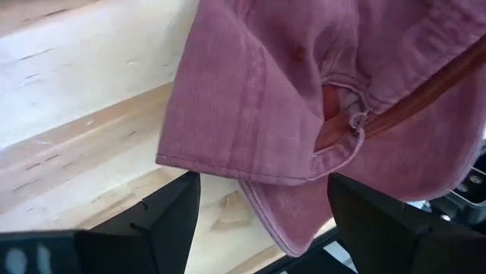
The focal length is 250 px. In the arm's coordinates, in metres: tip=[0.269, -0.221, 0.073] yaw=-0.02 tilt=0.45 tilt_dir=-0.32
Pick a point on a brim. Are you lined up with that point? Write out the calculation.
Brim: at (412, 162)
Where the gripper would land: (249, 160)
Offset right in the picture ≈ 0.125 m
Offset up in the picture ≈ -0.029 m
Picture right, in the arm's axes = (cos(yaw), sin(yaw)) = (cos(-0.02), sin(-0.02)) = (1.000, -0.020)
Picture up, in the arm's axes = (-sin(yaw), cos(yaw)) = (0.020, 1.000)
Move = offset right · picture right + offset up · picture up = 0.125 · (1.000, -0.020) + (-0.029) · (0.020, 1.000) = (0.124, -0.032) m
New position = tip + move = (0.269, -0.221) + (0.124, -0.032) = (0.393, -0.253) m
Length of the move = √(0.124² + (-0.032)²) = 0.128 m
Lined up (within 0.02 m)? 0.128 ≥ 0.02, so no
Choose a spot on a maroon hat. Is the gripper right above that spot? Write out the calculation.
Maroon hat: at (328, 86)
Where the gripper would land: (249, 160)
Offset right in the picture ≈ 0.071 m
Offset up in the picture ≈ 0.023 m
Picture right, in the arm's axes = (cos(yaw), sin(yaw)) = (cos(-0.02), sin(-0.02)) = (1.000, -0.020)
Picture up, in the arm's axes = (-sin(yaw), cos(yaw)) = (0.020, 1.000)
Move = offset right · picture right + offset up · picture up = 0.071 · (1.000, -0.020) + 0.023 · (0.020, 1.000) = (0.071, 0.022) m
New position = tip + move = (0.269, -0.221) + (0.071, 0.022) = (0.340, -0.199) m
Length of the move = √(0.071² + 0.022²) = 0.074 m
Lined up (within 0.02 m)? 0.074 ≥ 0.02, so no
